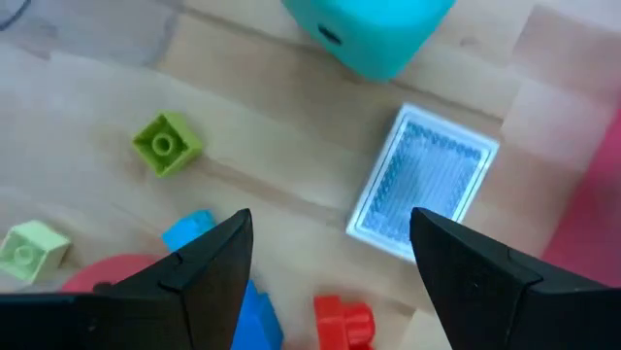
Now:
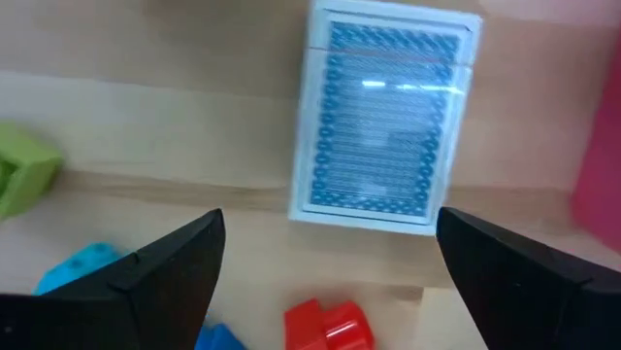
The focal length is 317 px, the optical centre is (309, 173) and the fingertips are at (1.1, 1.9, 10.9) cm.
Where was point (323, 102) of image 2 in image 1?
[389, 166]
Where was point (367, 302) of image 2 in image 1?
[374, 308]
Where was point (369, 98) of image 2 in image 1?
[418, 172]
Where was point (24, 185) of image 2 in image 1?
[183, 159]
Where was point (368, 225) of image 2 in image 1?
[393, 251]
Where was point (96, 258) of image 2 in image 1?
[204, 220]
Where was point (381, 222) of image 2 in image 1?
[402, 251]
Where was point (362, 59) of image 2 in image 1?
[421, 148]
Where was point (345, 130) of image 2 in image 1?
[398, 186]
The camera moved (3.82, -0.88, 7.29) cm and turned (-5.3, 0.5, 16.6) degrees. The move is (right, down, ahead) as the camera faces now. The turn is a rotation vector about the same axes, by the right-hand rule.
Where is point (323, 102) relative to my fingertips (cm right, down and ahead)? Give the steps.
Match in image 1: (389, 166)
Lens distortion: small
Corrected for the turn = (389, 166) rotated by (5.3, -0.5, -16.6) degrees = (377, 115)
Disparity in x = 377 - 323 = 54 px
Pixels from centre = 377 - 309 = 68 px
Depth = (focal length · move right - pixels from centre · move ahead) / disparity = (317 · 3.82 - 68 · 7.29) / 54 = (1210.94 - 495.72) / 54 = 715.22 / 54 = 13.2 cm
Right of the camera = (x - centre x) · depth / focal length = (323 - 309) · 13.2 / 317 = 0.6 cm
Down from the camera = (y - centre y) · depth / focal length = (102 - 173) · 13.2 / 317 = -3.0 cm
Offset = (right, down, depth) - fingertips = (0.6, -3.0, 13.2) - (1.1, 1.9, 10.9) = (-0.5, -4.9, 2.3) cm
Between the fingers? no
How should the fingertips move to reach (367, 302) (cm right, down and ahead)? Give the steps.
Match in image 1: (374, 308)
Lens distortion: small
Corrected for the turn = (374, 308) rotated by (5.3, -0.5, -16.6) degrees = (400, 252)
Disparity in y = 252 - 302 = -50 px
Pixels from centre = 252 - 173 = 79 px
Depth = (focal length · move down - pixels from centre · move ahead) / disparity = (317 · (-0.88) - 79 · 7.29) / (-50) = (-278.96 - 575.91) / (-50) = -854.87 / (-50) = 17.1 cm
Right of the camera = (x - centre x) · depth / focal length = (367 - 309) · 17.1 / 317 = 3.1 cm
Down from the camera = (y - centre y) · depth / focal length = (302 - 173) · 17.1 / 317 = 7.0 cm
Offset = (right, down, depth) - fingertips = (3.1, 7.0, 17.1) - (1.1, 1.9, 10.9) = (2.0, 5.1, 6.2) cm
Between the fingers? no
